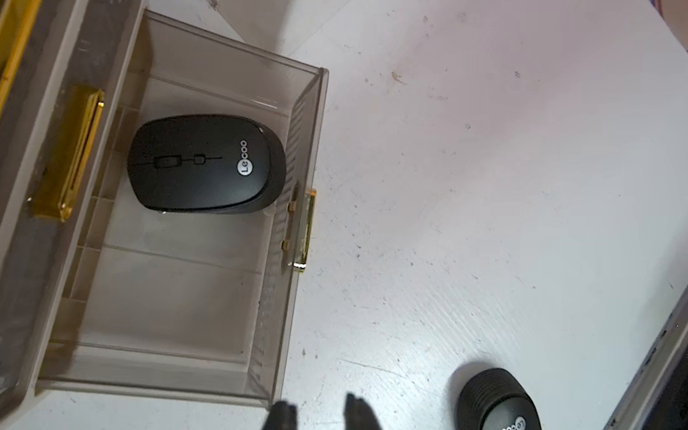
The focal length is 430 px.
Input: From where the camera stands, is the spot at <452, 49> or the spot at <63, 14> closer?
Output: The spot at <63, 14>
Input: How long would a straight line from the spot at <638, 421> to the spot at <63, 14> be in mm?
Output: 482 millimeters
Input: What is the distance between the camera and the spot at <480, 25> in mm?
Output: 398 millimeters
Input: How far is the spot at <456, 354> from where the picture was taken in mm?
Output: 347 millimeters
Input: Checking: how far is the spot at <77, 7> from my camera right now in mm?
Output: 132 millimeters
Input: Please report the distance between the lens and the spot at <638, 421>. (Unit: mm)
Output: 393 millimeters
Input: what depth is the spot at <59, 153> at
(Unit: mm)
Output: 151 millimeters
